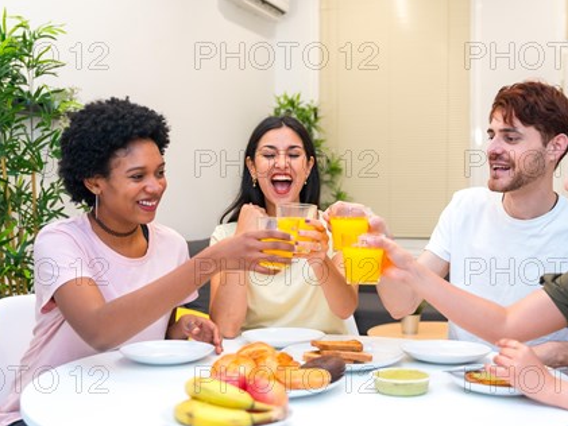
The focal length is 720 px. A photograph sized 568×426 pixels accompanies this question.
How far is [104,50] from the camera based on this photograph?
4.02 meters

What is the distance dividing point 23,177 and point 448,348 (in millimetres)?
2308

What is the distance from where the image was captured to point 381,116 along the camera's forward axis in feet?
19.3

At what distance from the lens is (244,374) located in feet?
4.19

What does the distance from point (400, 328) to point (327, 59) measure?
2.89 metres

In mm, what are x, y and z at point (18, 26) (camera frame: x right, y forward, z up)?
(-1099, 3041, 775)

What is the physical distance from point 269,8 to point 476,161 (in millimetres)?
2028

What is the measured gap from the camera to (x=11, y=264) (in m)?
2.96

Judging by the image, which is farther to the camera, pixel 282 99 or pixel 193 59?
pixel 282 99

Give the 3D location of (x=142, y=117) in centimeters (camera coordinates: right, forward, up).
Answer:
(-40, 207, 27)

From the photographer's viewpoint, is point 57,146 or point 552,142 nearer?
point 552,142

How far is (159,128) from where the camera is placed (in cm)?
214

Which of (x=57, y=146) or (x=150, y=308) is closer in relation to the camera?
(x=150, y=308)

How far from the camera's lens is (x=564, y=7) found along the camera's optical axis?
17.0 feet

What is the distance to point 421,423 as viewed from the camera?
1234 millimetres

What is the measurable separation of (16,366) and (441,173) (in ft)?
14.0

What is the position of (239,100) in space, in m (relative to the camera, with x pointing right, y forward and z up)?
(-0.34, 5.50, 0.86)

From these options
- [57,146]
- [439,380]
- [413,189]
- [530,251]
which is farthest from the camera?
[413,189]

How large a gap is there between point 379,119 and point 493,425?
4.81 meters

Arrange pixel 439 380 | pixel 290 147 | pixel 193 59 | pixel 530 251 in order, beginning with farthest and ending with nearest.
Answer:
pixel 193 59 > pixel 290 147 > pixel 530 251 > pixel 439 380

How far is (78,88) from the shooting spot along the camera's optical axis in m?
3.79

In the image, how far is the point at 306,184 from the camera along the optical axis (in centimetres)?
273

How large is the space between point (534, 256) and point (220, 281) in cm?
98
